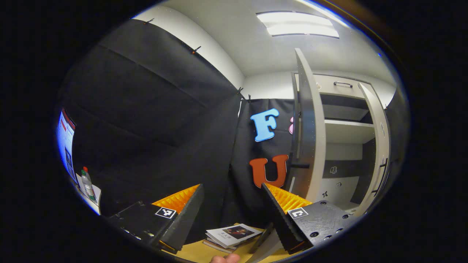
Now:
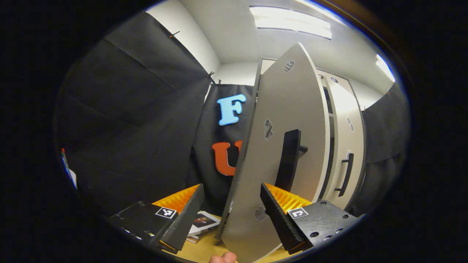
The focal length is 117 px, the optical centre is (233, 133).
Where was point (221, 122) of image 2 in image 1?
[256, 139]
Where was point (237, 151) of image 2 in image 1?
[275, 165]
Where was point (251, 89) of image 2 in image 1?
[282, 102]
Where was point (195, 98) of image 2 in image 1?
[228, 115]
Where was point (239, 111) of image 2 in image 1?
[273, 126]
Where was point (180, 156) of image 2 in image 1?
[218, 173]
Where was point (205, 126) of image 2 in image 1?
[241, 143]
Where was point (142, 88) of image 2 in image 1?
[175, 108]
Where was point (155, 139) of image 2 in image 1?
[193, 158]
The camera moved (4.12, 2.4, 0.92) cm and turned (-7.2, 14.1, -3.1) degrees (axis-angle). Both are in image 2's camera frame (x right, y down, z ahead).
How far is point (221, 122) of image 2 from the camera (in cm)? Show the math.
Match in image 1: (256, 139)
Lens distortion: small
Corrected for the turn = (256, 139) rotated by (7.2, -14.1, 3.1) degrees = (227, 125)
Shift in x = 227 - 221 = 6 px, too small to triangulate
Estimated depth: about 68.9 cm
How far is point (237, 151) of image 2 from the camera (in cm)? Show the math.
Match in image 1: (275, 165)
Lens distortion: too large to triangulate
Estimated depth: about 61.7 cm
